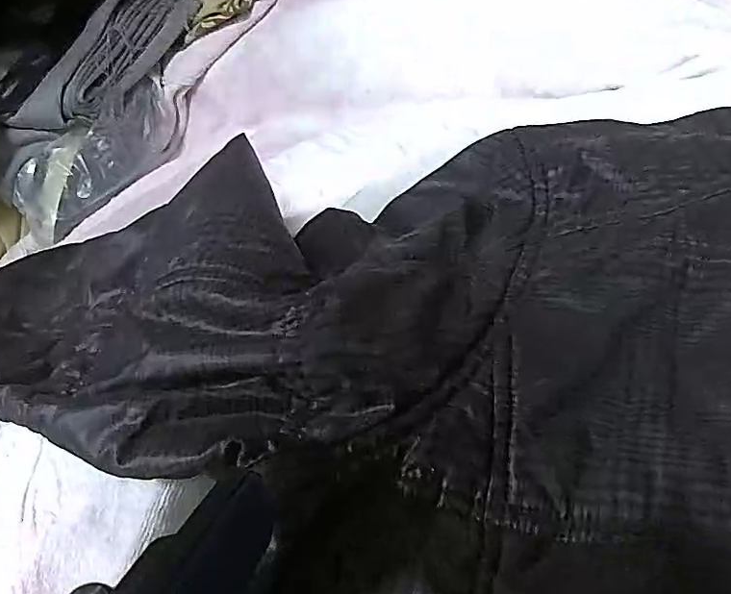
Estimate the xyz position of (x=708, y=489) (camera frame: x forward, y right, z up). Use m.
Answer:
(0.132, 0.089, -0.053)

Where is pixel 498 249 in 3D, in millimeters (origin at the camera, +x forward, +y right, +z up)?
(219, 50, 18)

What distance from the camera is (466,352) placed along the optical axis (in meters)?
0.190

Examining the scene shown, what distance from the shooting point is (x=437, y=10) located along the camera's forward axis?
16.91 inches

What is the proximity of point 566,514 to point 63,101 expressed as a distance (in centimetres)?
50.7

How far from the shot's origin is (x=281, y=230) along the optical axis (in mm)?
232

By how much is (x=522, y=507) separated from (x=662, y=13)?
15.25 inches

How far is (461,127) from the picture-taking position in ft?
1.225

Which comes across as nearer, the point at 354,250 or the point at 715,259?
the point at 715,259

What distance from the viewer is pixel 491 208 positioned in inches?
9.31

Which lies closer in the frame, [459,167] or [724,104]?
[459,167]

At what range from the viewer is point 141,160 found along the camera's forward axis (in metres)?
0.521

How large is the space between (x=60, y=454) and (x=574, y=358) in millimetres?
242

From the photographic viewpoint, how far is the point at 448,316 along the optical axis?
200mm

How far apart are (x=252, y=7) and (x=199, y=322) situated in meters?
0.417

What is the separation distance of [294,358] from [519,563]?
88 mm

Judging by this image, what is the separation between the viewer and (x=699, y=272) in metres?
0.181

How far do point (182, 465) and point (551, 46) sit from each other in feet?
1.211

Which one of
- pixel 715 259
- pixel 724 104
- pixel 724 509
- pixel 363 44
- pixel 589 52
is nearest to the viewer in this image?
pixel 724 509

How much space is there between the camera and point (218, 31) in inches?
20.33

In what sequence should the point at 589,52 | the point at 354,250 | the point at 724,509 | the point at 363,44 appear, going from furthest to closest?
the point at 363,44 > the point at 589,52 > the point at 354,250 > the point at 724,509

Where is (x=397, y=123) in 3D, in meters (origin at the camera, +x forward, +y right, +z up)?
(0.408, 0.020, 0.123)

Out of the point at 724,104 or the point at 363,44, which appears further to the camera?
the point at 363,44
